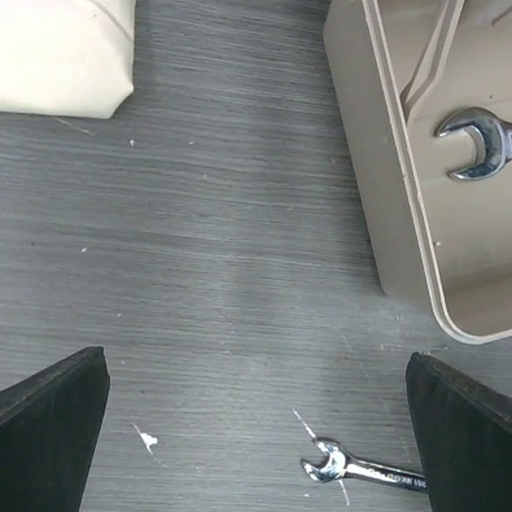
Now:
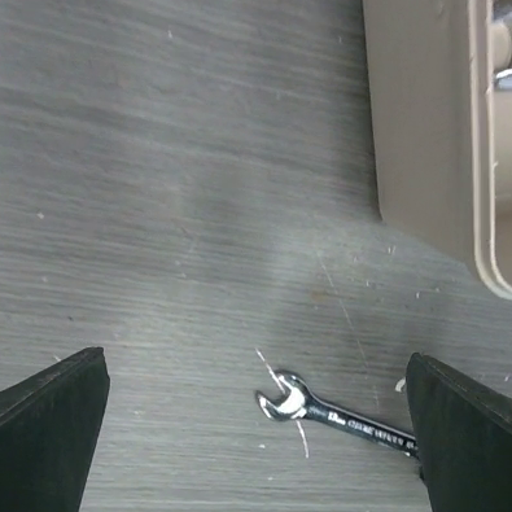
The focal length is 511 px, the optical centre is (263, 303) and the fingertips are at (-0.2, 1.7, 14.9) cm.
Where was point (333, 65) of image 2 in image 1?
[331, 180]
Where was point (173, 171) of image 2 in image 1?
[214, 272]
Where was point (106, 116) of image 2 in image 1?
[163, 238]
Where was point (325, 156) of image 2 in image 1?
[333, 248]
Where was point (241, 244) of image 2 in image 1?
[272, 323]
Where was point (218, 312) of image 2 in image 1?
[258, 379]
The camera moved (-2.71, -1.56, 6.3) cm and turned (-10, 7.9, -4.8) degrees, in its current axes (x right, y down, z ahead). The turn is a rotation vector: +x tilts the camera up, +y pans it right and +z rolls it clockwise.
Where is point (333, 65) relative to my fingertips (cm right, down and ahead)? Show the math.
Same point in image 1: (331, 180)
Lens distortion: small
Corrected for the turn = (331, 180) rotated by (10, -7.9, 4.8) degrees = (276, 86)
Disparity in x = 276 - 333 = -57 px
Pixels from centre = 276 - 263 = 13 px
Depth = (focal length * move right - pixels from centre * move ahead) / disparity = (511 * (-2.71) - 13 * 6.3) / (-57) = (-1384.81 - 81.9) / (-57) = -1466.71 / (-57) = 25.7 cm
Right of the camera: about 3.6 cm
Down from the camera: about -12.1 cm
From the fingertips = (right, down, depth) - fingertips = (3.6, -12.1, 25.7) - (-0.2, 1.7, 14.9) = (3.8, -13.8, 10.8) cm
Between the fingers? no
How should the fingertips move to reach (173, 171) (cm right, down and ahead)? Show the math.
Same point in image 1: (214, 272)
Lens distortion: small
Corrected for the turn = (214, 272) rotated by (10, -7.9, 4.8) degrees = (146, 171)
Disparity in x = 146 - 173 = -27 px
Pixels from centre = 146 - 263 = -117 px
Depth = (focal length * move right - pixels from centre * move ahead) / disparity = (511 * (-2.71) - (-117) * 6.3) / (-27) = (-1384.81 - (-737.1)) / (-27) = -647.71 / (-27) = 24.0 cm
Right of the camera = (x - centre x) * depth / focal length = (173 - 263) * 24.0 / 511 = -4.2 cm
Down from the camera = (y - centre y) * depth / focal length = (171 - 303) * 24.0 / 511 = -6.2 cm
From the fingertips = (right, down, depth) - fingertips = (-4.2, -6.2, 24.0) - (-0.2, 1.7, 14.9) = (-4.0, -7.9, 9.1) cm
Between the fingers? no
